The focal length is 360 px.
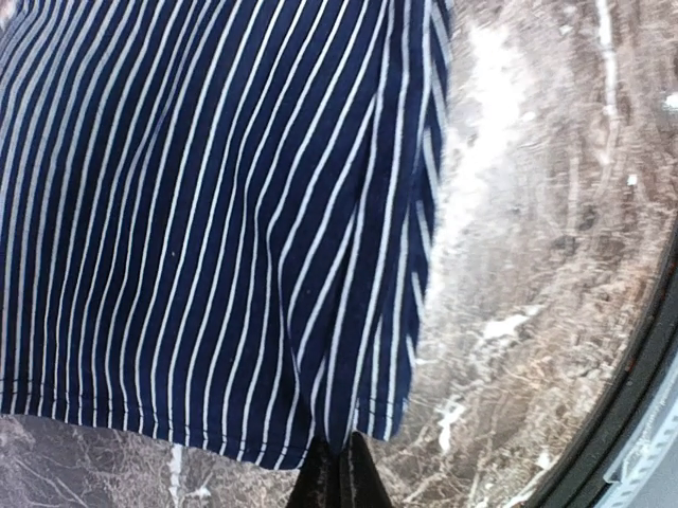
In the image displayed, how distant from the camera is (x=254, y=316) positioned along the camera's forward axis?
115mm

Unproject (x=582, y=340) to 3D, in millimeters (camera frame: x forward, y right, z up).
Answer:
(133, 113, -38)

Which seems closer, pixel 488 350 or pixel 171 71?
pixel 171 71

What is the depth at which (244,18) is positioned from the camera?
97 millimetres

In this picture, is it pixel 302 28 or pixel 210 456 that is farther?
pixel 210 456

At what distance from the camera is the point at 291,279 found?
0.112 meters

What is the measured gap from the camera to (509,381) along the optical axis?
0.440 feet

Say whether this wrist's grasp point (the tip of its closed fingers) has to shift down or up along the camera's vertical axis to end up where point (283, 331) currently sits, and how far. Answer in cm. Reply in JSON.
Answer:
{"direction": "up", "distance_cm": 2.9}

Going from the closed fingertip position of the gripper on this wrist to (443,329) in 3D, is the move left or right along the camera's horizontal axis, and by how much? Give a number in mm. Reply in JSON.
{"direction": "right", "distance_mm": 39}

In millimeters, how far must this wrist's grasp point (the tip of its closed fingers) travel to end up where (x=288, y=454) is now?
43

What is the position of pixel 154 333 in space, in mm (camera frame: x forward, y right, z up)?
(115, -62, -27)

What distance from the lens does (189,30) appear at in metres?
0.097

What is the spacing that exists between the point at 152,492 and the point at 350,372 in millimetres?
126

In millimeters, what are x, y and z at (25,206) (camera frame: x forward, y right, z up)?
(103, -115, 18)

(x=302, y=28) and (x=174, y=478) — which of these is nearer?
(x=302, y=28)

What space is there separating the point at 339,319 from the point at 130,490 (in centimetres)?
14.6

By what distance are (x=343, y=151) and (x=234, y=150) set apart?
0.033 metres

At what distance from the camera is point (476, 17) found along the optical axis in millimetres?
105

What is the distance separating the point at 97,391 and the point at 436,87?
169mm

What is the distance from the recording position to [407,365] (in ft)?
0.401

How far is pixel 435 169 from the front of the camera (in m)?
0.111

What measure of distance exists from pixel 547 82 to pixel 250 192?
0.117 meters

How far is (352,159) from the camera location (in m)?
0.106

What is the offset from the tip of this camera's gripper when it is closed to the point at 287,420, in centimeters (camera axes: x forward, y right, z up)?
(2.7, -1.8, -0.5)

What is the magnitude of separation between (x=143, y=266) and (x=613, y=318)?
198 mm
